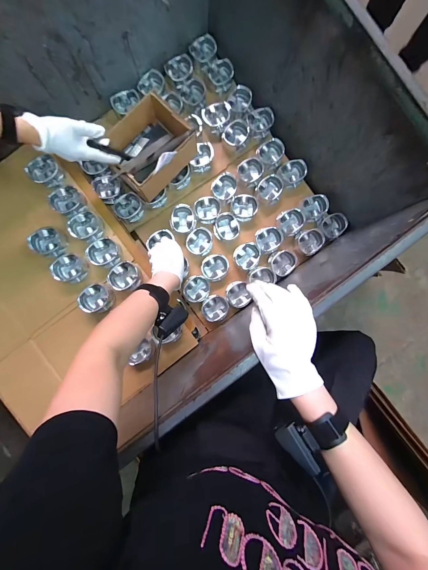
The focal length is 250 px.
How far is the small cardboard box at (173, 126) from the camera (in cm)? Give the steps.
Edges: (127, 185), (189, 124)
Real span: about 22.1 cm
Span in the image = sqrt((189 - 127)^2 + (185 - 124)^2) = 87 px
Depth = focal length * real span / span in the image = 250 * 22.1 / 87 = 63.5 cm
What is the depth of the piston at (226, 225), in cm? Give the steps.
Edges: (226, 212), (226, 241)
Real span: about 8.4 cm
Span in the image = 241 - 212 = 29 px
Depth = focal length * real span / span in the image = 250 * 8.4 / 29 = 72.4 cm
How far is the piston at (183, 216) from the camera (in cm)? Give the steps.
Edges: (183, 203), (183, 234)
Real span: about 8.6 cm
Span in the image = 234 - 203 = 31 px
Depth = focal length * real span / span in the image = 250 * 8.6 / 31 = 69.4 cm
